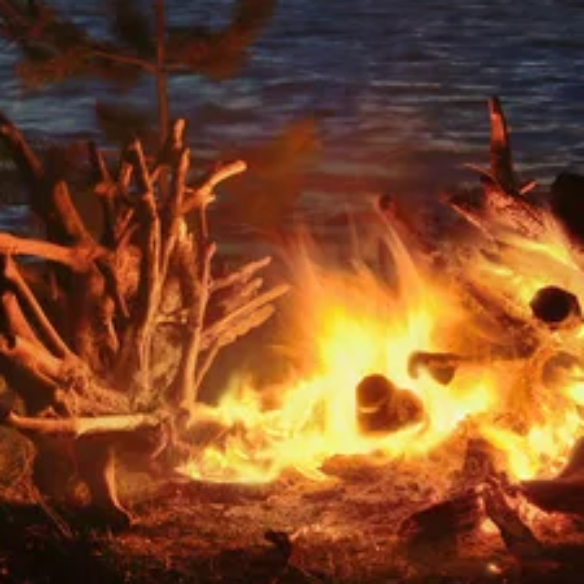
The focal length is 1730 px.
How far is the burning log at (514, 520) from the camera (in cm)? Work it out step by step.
Opposite edges: (485, 483), (530, 559)
Physical size ≈ 25.9 cm
Apparent size = sqrt((530 - 485)^2 + (559 - 483)^2) = 88 px
Distance = focal length * physical size / apparent size = 1730 * 25.9 / 88 = 509.2 cm
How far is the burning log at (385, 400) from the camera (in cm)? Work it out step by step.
Opposite edges: (355, 407), (423, 407)
Physical size ≈ 23.8 cm
Apparent size = 423 - 355 = 68 px
Distance = focal length * physical size / apparent size = 1730 * 23.8 / 68 = 605.5 cm
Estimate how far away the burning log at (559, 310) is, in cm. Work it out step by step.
Opposite edges: (529, 308), (581, 308)
Physical size ≈ 16.5 cm
Apparent size = 581 - 529 = 52 px
Distance = focal length * physical size / apparent size = 1730 * 16.5 / 52 = 548.9 cm
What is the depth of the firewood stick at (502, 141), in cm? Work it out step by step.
Opposite edges: (488, 98), (526, 195)
Physical size ≈ 34.0 cm
Apparent size = sqrt((526 - 488)^2 + (195 - 98)^2) = 104 px
Distance = focal length * physical size / apparent size = 1730 * 34.0 / 104 = 565.6 cm
